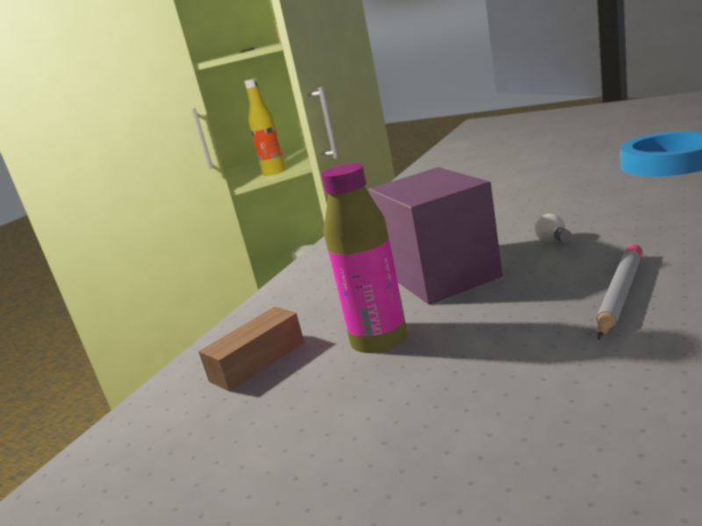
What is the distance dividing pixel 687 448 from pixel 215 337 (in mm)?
369

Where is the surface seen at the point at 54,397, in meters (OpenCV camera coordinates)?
(-0.952, 0.433, 1.958)

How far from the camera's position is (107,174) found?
1320 millimetres

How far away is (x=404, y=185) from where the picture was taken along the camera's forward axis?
1.762ft

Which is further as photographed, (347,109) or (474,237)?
(347,109)

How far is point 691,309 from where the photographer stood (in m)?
0.420

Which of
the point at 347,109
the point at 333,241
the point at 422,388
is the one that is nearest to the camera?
the point at 422,388

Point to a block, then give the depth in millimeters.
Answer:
(251, 348), 456 millimeters

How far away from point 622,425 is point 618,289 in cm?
13.7

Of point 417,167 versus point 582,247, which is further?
point 417,167

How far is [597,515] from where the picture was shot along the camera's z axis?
0.280 m

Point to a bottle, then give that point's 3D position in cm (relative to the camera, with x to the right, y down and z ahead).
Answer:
(361, 262), at (0.8, 0.0, 42.6)

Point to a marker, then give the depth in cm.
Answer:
[619, 289], 44.0 cm

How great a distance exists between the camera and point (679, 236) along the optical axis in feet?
1.735

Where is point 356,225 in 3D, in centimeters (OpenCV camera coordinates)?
(0.4, -2.6, 41.9)

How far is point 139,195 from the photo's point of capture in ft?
4.449

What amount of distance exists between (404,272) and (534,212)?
0.665ft

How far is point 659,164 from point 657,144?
0.086 m

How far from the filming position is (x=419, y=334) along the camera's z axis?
0.466 m

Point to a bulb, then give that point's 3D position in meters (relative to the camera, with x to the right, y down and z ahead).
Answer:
(552, 229), at (0.183, -0.031, 0.554)

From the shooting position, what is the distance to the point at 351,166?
0.429m
